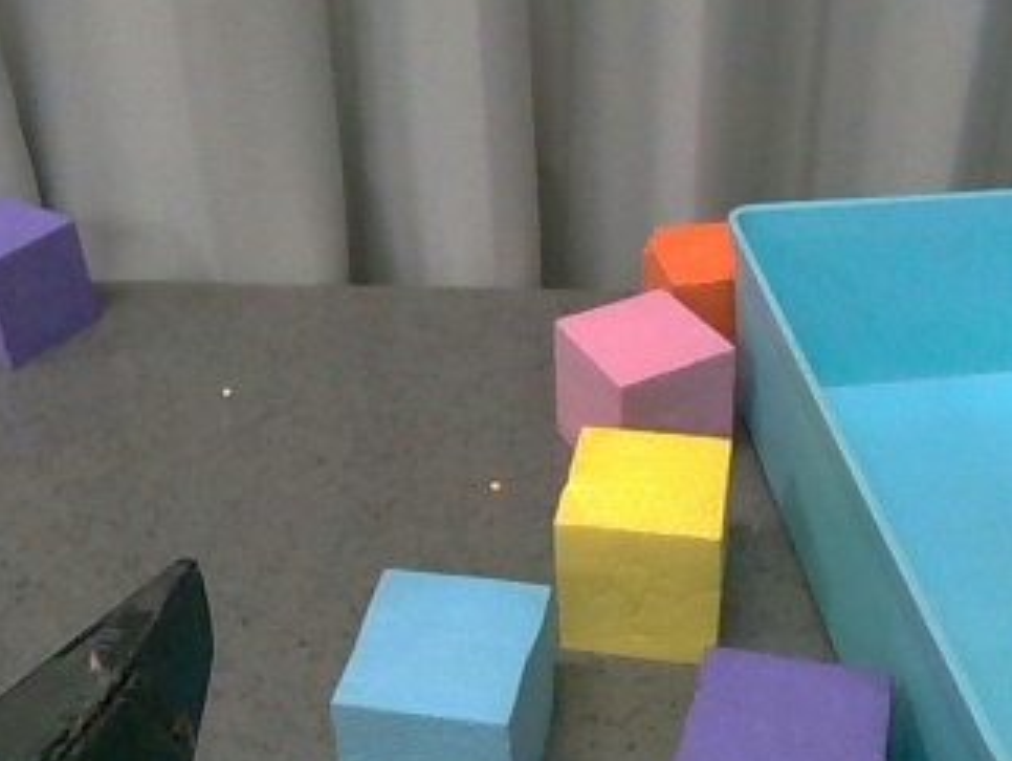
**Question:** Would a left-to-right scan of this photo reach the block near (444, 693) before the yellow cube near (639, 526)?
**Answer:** yes

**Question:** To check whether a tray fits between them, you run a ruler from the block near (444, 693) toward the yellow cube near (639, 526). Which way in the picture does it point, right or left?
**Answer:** right

